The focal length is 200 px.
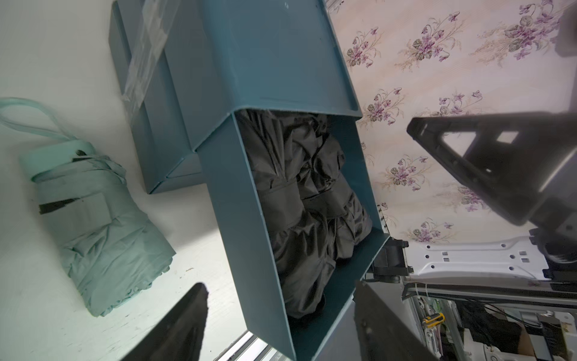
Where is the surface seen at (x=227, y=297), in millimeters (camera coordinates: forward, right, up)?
(309, -87, -171)

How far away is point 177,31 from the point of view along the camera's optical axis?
14.5cm

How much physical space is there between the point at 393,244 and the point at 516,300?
19.7 centimetres

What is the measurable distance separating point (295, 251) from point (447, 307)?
1.303 meters

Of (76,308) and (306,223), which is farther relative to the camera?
(76,308)

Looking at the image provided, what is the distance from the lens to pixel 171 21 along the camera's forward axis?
14.7cm

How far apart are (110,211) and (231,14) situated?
201 mm

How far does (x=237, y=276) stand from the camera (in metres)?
0.166

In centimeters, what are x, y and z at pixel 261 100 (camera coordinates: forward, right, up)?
(12.8, -1.5, 4.6)

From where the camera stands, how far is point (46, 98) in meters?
0.225

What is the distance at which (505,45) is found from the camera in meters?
0.534

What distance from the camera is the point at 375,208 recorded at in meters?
0.267

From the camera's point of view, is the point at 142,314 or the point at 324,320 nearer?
the point at 324,320

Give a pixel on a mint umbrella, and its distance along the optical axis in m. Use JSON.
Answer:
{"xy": [99, 224], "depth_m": 0.190}

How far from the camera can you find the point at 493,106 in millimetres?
570

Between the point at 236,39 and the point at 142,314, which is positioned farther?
the point at 142,314

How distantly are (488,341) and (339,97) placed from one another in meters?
1.579

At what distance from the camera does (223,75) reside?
122 mm
